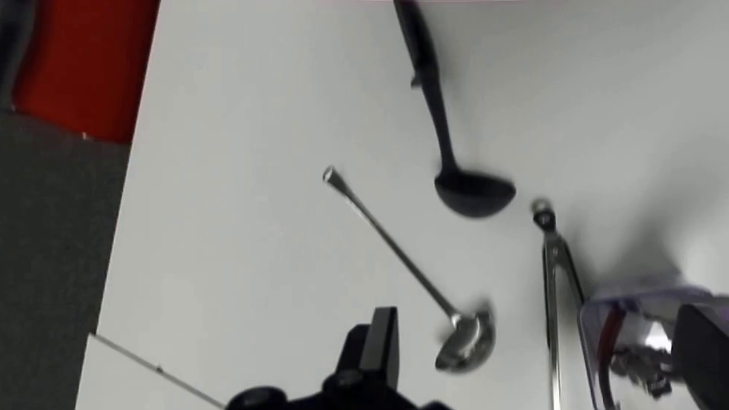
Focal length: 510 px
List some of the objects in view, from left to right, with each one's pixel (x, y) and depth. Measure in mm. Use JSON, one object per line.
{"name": "red chair", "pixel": [83, 66], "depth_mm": 1287}
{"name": "black ladle", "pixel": [467, 193], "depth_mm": 558}
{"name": "metal ladle", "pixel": [471, 341], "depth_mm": 571}

